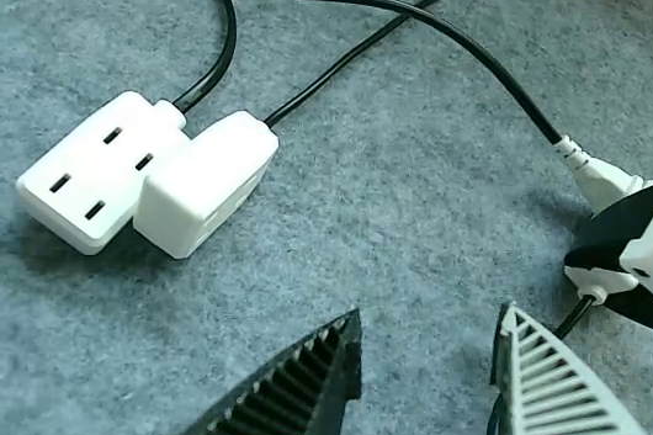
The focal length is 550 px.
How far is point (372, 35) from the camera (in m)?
0.251
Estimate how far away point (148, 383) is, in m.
0.170
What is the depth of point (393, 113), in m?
0.240
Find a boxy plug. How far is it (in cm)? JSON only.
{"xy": [203, 185], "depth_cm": 16.5}
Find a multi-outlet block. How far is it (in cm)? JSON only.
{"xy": [86, 171], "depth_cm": 16.8}
